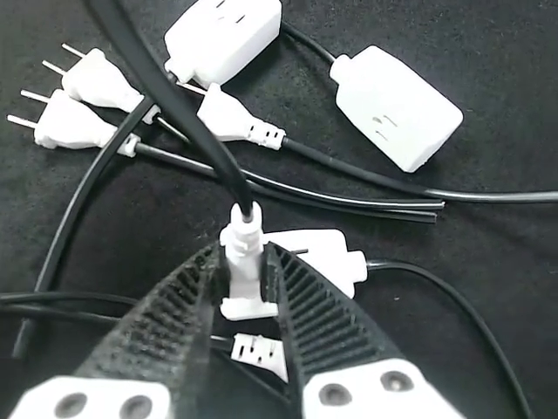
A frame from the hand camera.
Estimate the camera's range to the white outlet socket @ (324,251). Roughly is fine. ~14 centimeters
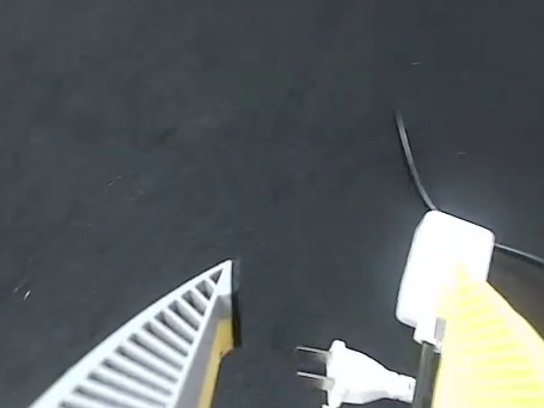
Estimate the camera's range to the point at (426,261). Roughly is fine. ~22 centimeters
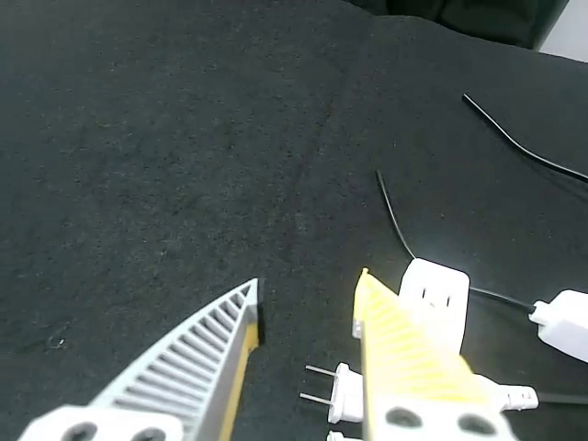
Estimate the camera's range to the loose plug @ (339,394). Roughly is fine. ~18 centimeters
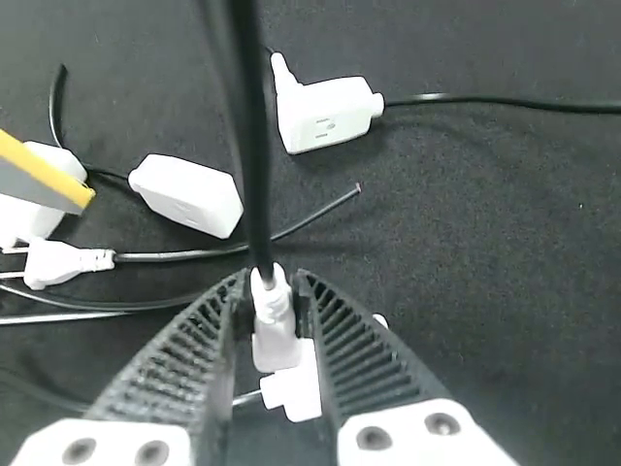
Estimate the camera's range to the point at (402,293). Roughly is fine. ~20 centimeters
